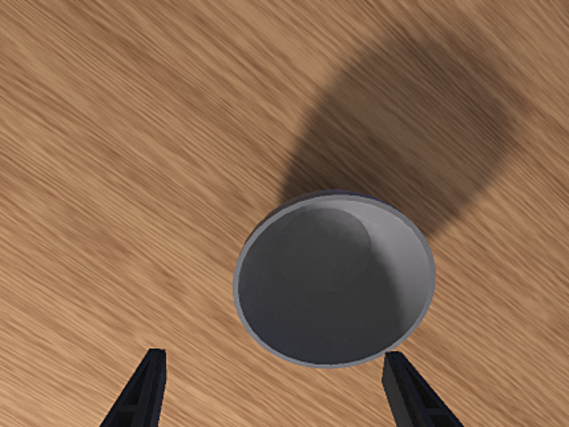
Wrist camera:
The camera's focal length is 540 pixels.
how far from the bowl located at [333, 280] are the gripper tips right now
(Unit: centimeters) Just the number.
20.7
